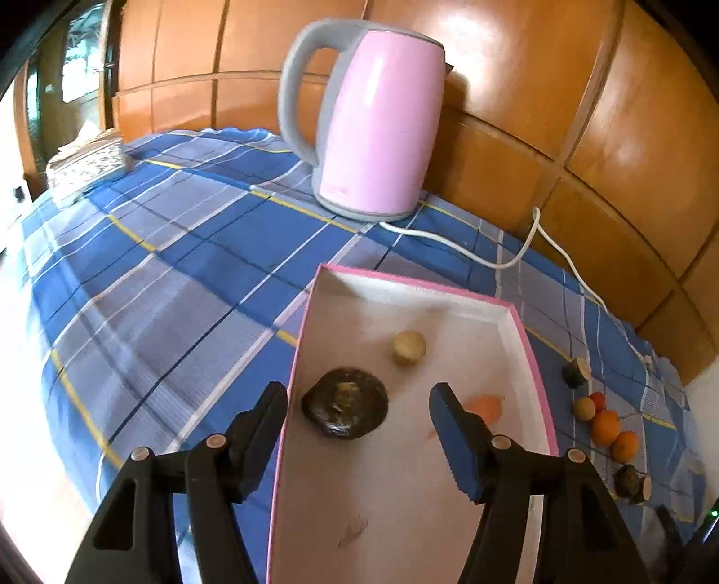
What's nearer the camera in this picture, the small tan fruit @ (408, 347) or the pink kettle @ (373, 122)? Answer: small tan fruit
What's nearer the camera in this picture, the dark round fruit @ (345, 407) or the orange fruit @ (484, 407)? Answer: dark round fruit
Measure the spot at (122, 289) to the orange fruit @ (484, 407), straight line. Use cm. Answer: 33.3
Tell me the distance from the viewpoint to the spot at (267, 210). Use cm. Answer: 31.3
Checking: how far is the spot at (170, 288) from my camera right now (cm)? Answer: 21.0
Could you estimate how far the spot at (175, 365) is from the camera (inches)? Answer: 6.5
